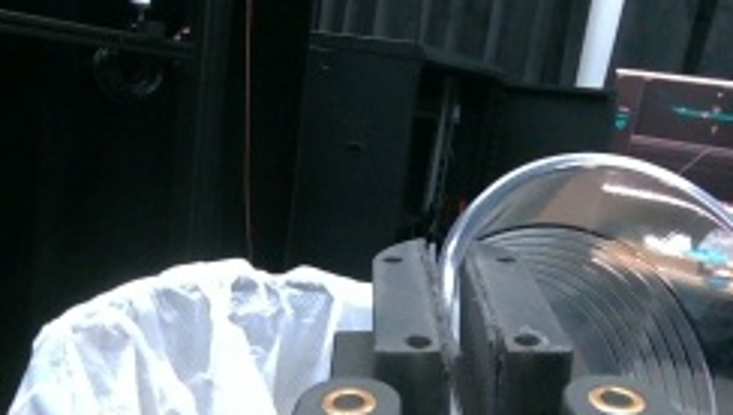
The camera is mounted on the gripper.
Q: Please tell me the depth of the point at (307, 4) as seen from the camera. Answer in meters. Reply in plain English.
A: I'd say 1.80 metres.
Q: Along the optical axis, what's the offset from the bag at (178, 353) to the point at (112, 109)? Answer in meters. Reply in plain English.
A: 1.16 metres more distance.
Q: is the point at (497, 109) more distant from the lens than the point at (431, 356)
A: yep
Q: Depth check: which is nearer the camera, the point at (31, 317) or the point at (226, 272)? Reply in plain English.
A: The point at (226, 272) is nearer the lens.
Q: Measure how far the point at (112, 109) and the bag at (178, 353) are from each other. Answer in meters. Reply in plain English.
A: I get 1.29 metres.
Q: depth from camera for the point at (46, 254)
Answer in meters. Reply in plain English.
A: The depth is 1.44 metres.
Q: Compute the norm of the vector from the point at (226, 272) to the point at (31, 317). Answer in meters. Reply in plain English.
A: Around 1.28 metres.
